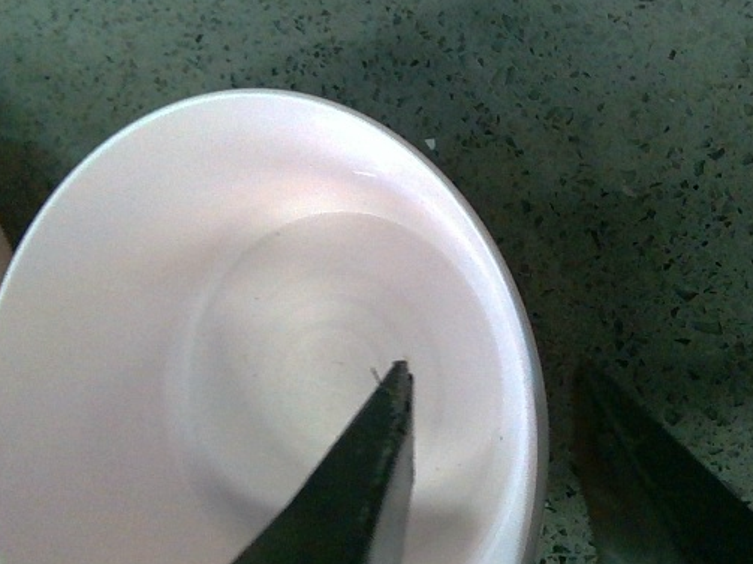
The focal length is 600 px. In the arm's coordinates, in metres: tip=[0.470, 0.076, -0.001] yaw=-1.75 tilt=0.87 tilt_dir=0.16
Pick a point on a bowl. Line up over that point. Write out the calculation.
Bowl: at (189, 328)
Going straight down, the gripper lands at: (528, 385)
Offset right in the picture ≈ -0.086 m
Offset up in the picture ≈ 0.014 m
Picture right, in the arm's axes = (cos(yaw), sin(yaw)) = (cos(-1.75), sin(-1.75)) = (-0.178, -0.984)
Picture up, in the arm's axes = (-sin(yaw), cos(yaw)) = (0.984, -0.178)
Move = offset right × picture right + offset up × picture up = -0.086 × (-0.178, -0.984) + 0.014 × (0.984, -0.178) = (0.029, 0.082) m
Goal = tip + move = (0.470, 0.076) + (0.029, 0.082) = (0.499, 0.158) m
Length of the move = √(0.029² + 0.082²) = 0.087 m
Lined up before the move (within 0.02 m)? 0.087 ≥ 0.02, so no
